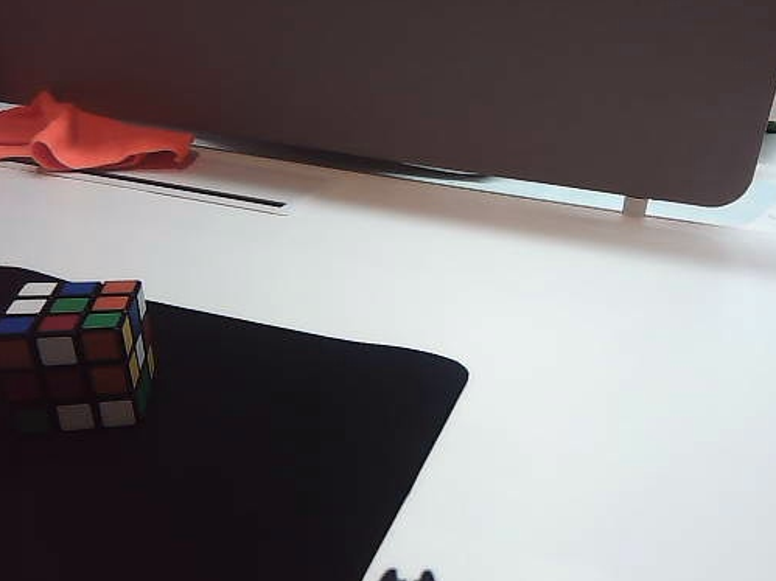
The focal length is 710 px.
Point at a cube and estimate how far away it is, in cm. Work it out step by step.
Location: (73, 356)
Opposite edges: (69, 281), (76, 430)
Size in pixels = sqrt((76 - 69)**2 + (430 - 281)**2) = 149 px
Physical size ~ 7.7 cm
Depth = focal length * physical size / size in pixels = 710 * 7.7 / 149 = 36.7 cm
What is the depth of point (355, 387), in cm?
40.8
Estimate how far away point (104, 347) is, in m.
0.337
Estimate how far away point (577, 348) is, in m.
0.470
